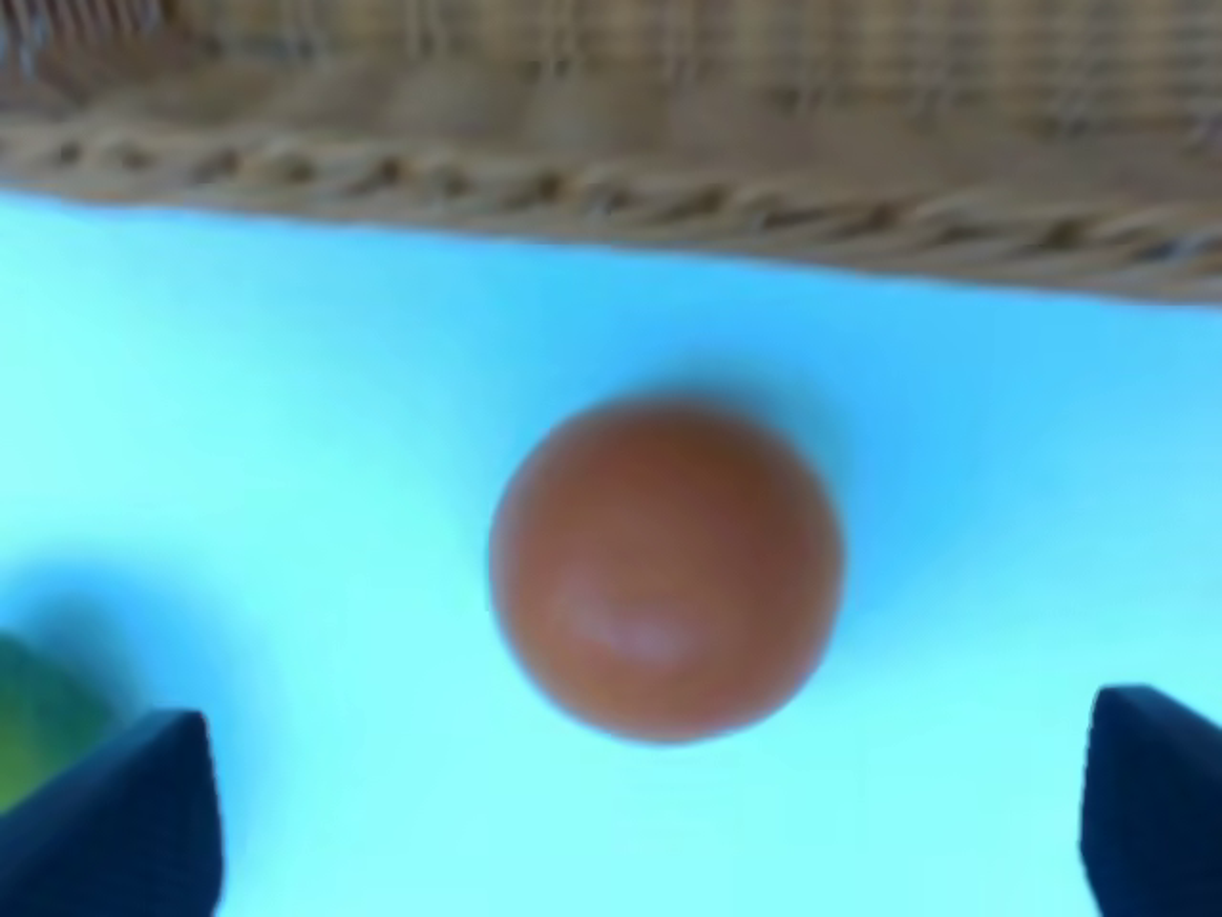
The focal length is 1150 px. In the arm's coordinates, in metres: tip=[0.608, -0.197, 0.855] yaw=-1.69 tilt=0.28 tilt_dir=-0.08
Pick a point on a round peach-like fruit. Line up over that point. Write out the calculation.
Round peach-like fruit: pixel (667, 566)
Going straight down, the gripper lands at: (642, 601)
Offset right in the picture ~ 0.004 m
Offset up in the picture ~ 0.006 m
Picture right, in the arm's axes = (cos(yaw), sin(yaw)) = (cos(-1.69), sin(-1.69)) = (-0.119, -0.993)
Picture up, in the arm's axes = (-sin(yaw), cos(yaw)) = (0.993, -0.119)
Move = offset right * picture right + offset up * picture up = 0.004 * (-0.119, -0.993) + 0.006 * (0.993, -0.119) = (0.005, -0.005) m
Target = tip + move = (0.608, -0.197) + (0.005, -0.005) = (0.613, -0.202) m
Length of the move = sqrt(0.005**2 + (-0.005)**2) = 0.007 m
Lined up to begin with (within 0.02 m)? 0.007 < 0.02, so yes
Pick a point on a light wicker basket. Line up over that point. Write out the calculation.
Light wicker basket: pixel (611, 182)
Going straight down, the gripper lands at: (642, 601)
Offset right in the picture ~ -0.005 m
Offset up in the picture ~ 0.067 m
Picture right, in the arm's axes = (cos(yaw), sin(yaw)) = (cos(-1.69), sin(-1.69)) = (-0.119, -0.993)
Picture up, in the arm's axes = (-sin(yaw), cos(yaw)) = (0.993, -0.119)
Move = offset right * picture right + offset up * picture up = -0.005 * (-0.119, -0.993) + 0.067 * (0.993, -0.119) = (0.067, -0.003) m
Target = tip + move = (0.608, -0.197) + (0.067, -0.003) = (0.675, -0.200) m
Length of the move = sqrt(0.067**2 + (-0.003)**2) = 0.067 m
Lined up to begin with (within 0.02 m)? 0.067 >= 0.02, so no
